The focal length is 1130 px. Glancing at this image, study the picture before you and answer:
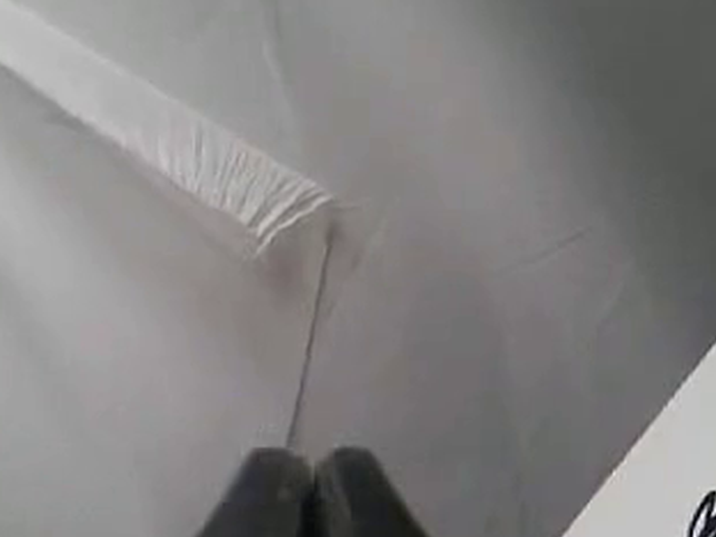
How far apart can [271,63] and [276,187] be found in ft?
0.37

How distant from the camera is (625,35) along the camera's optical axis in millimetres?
1029

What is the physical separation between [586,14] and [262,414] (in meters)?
0.48

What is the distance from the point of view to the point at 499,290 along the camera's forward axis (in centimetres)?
107.1

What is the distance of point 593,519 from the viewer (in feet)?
2.18

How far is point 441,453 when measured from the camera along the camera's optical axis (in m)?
1.11

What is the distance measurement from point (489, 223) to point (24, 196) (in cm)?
43.9

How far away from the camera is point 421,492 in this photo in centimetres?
111.8

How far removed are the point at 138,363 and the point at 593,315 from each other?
434 millimetres

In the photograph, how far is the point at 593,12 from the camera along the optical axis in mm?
1027

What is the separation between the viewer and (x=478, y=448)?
3.625ft

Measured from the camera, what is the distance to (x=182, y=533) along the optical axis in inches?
44.08

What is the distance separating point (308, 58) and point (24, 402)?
1.422 feet

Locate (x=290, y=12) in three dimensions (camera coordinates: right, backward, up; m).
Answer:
(-0.062, -1.030, 0.233)

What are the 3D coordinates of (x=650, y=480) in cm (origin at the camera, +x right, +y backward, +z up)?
(16.1, -63.5, -11.7)

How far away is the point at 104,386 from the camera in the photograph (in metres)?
1.09

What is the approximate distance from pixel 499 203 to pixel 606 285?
0.13 m

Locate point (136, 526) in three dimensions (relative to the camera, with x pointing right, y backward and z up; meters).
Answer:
(-0.221, -1.118, -0.258)
